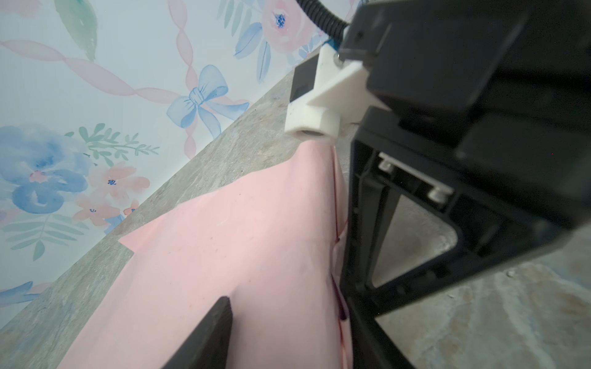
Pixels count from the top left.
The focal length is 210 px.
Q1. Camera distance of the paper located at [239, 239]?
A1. Its depth is about 11.9cm.

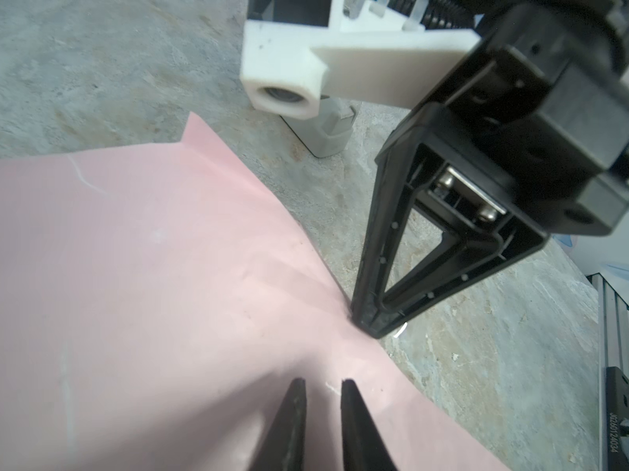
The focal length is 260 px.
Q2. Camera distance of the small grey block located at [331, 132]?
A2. Its depth is about 26.0cm.

